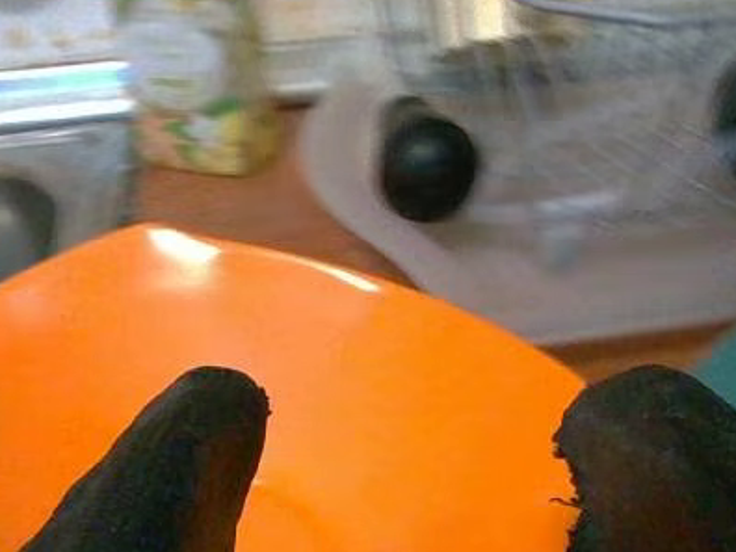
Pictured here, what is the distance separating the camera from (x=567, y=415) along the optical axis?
0.326 feet

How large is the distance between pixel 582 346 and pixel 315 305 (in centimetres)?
11.1

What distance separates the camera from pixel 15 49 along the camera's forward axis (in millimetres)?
497

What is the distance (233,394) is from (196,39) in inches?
12.85

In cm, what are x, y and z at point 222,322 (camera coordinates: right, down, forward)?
(-4.5, 1.4, 22.5)

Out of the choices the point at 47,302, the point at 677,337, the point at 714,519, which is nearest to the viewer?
the point at 714,519

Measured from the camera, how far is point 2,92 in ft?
1.59

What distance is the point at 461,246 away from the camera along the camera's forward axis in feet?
1.04

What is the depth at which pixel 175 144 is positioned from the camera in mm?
418

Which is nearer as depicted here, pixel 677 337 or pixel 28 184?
pixel 677 337

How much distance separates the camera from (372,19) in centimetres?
51.4

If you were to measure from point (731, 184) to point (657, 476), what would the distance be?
0.31 metres

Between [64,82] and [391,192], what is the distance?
0.28 metres

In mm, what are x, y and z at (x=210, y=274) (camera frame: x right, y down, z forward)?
(-48, 0, 228)

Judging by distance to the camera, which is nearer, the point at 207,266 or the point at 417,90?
the point at 207,266

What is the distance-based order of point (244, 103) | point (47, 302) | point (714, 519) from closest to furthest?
point (714, 519) < point (47, 302) < point (244, 103)

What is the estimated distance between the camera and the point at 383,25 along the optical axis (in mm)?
514

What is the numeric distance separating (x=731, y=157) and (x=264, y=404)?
0.31 m

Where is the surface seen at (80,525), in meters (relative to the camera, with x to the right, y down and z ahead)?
(-0.026, 0.023, 0.066)

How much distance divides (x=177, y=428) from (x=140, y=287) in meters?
0.15

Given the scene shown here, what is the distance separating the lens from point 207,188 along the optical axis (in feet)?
1.35

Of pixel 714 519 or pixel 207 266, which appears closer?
pixel 714 519

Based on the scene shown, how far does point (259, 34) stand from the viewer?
40.5 cm
